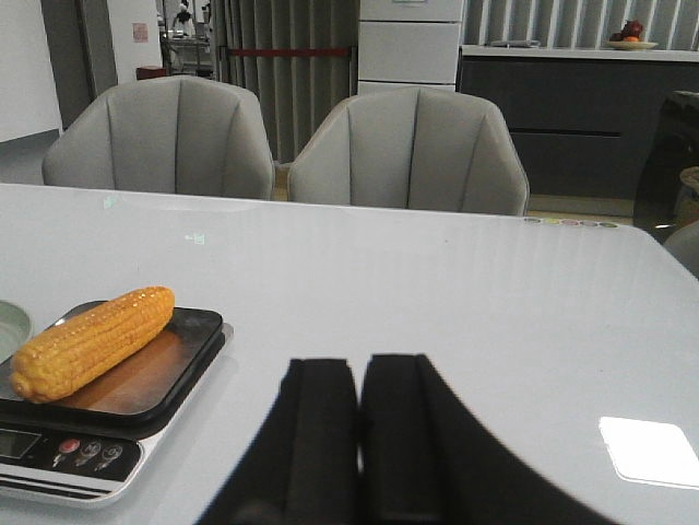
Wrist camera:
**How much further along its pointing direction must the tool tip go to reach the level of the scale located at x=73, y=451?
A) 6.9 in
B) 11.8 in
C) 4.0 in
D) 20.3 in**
A) 6.9 in

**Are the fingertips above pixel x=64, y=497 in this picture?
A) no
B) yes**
B) yes

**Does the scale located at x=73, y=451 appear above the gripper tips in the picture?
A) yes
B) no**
B) no

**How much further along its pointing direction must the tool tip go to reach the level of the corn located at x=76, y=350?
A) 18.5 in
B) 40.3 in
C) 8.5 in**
C) 8.5 in

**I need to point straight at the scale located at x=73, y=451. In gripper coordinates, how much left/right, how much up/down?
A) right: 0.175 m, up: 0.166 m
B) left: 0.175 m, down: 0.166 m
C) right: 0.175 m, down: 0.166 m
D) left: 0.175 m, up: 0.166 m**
B) left: 0.175 m, down: 0.166 m

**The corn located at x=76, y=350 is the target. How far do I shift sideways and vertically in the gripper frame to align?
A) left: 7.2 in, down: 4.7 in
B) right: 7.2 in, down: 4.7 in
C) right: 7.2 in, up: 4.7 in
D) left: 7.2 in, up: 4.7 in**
A) left: 7.2 in, down: 4.7 in

